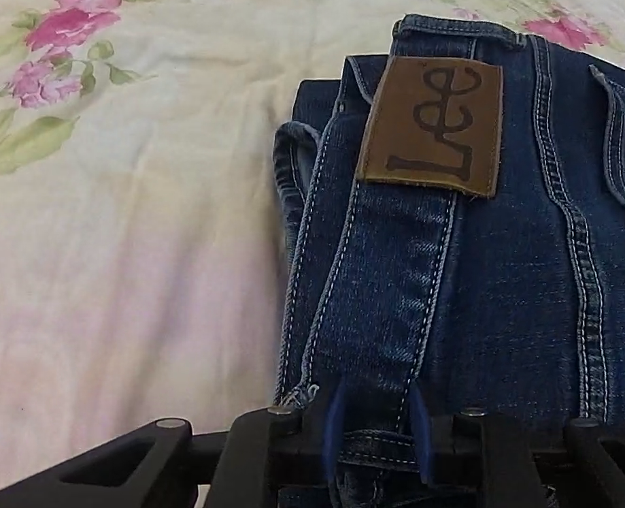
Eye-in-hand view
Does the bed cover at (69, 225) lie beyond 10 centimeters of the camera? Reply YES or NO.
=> YES
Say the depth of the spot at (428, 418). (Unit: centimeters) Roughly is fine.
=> 11 centimeters
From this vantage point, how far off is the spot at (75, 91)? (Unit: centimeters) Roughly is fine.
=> 27 centimeters
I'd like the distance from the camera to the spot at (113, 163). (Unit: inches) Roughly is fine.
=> 9 inches
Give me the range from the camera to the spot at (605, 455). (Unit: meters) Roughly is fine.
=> 0.07 meters
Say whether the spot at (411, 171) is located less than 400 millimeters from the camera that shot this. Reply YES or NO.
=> YES
